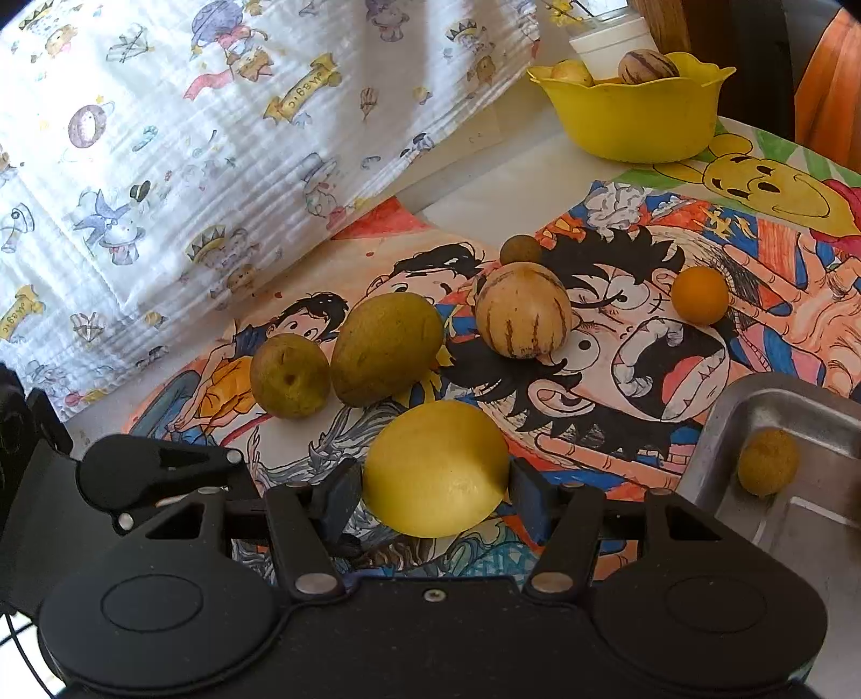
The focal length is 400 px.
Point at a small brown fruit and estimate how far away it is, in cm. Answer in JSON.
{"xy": [520, 250], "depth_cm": 25.7}
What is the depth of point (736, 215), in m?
0.208
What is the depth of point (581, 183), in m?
0.330
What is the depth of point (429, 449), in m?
0.131
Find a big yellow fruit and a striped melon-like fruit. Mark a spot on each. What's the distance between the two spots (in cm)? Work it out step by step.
Big yellow fruit: at (436, 468), depth ≈ 12.9 cm
Striped melon-like fruit: at (523, 309), depth ≈ 19.0 cm
Difference across the image ≈ 7.4 cm
Depth difference = 19.0 − 12.9 = 6.1 cm
Total distance = √(difference across the image² + depth difference²) = √(7.4² + 6.1²) = 9.6 cm
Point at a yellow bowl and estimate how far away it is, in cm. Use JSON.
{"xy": [635, 116], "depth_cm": 26.2}
